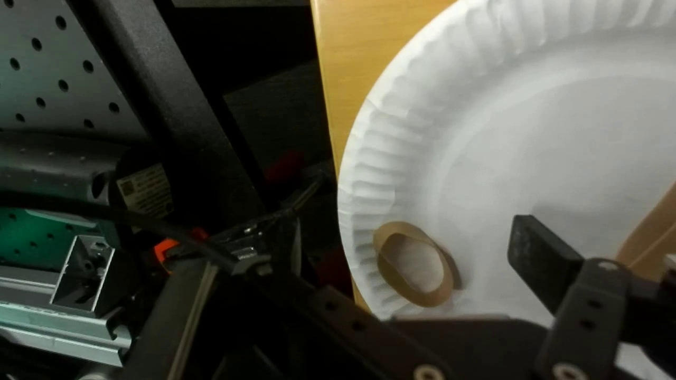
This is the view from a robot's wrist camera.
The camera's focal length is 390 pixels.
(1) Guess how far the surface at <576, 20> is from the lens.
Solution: 0.147 m
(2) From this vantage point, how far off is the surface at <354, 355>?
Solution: 0.077 m
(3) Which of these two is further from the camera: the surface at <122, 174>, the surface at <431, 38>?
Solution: the surface at <122, 174>
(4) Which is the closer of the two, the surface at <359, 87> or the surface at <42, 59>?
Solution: the surface at <359, 87>
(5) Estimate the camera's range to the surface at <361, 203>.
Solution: 0.199 m
